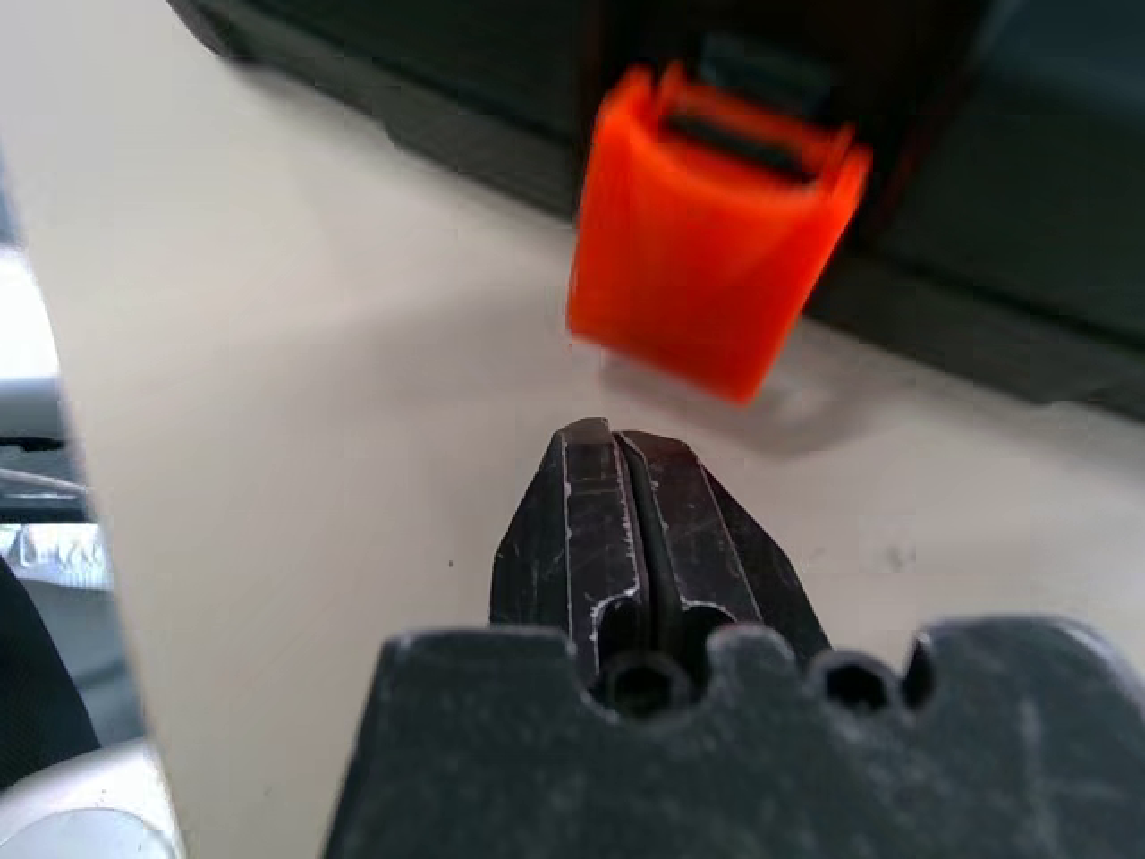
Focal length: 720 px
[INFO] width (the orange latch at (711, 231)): 0.03 m.
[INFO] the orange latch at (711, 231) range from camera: 0.07 m.
